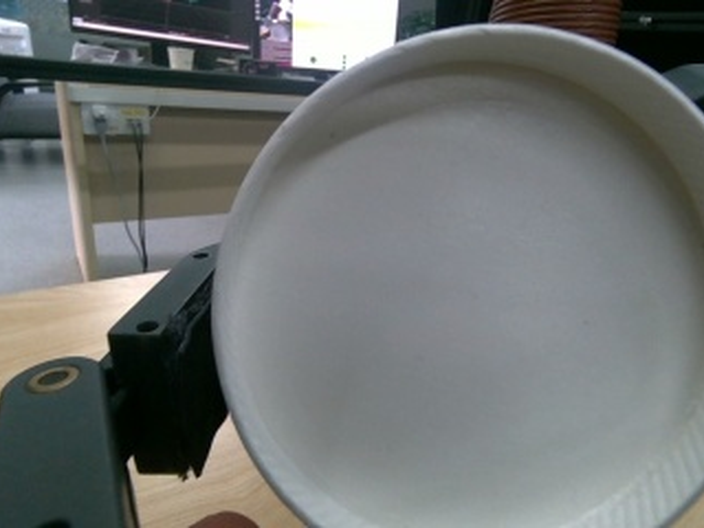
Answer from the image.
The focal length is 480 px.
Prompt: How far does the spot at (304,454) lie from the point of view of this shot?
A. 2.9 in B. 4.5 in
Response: A. 2.9 in

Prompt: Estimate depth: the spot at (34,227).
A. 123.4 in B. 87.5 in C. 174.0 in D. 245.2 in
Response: B. 87.5 in

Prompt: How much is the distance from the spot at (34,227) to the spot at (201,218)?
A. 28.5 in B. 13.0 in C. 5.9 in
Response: A. 28.5 in

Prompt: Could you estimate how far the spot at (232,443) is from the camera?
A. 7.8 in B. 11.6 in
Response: B. 11.6 in

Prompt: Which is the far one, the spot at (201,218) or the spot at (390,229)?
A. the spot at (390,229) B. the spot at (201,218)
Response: B. the spot at (201,218)

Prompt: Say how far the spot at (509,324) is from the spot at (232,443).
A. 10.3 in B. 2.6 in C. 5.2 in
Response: A. 10.3 in

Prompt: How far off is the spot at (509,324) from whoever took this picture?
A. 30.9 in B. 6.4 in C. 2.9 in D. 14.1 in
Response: C. 2.9 in

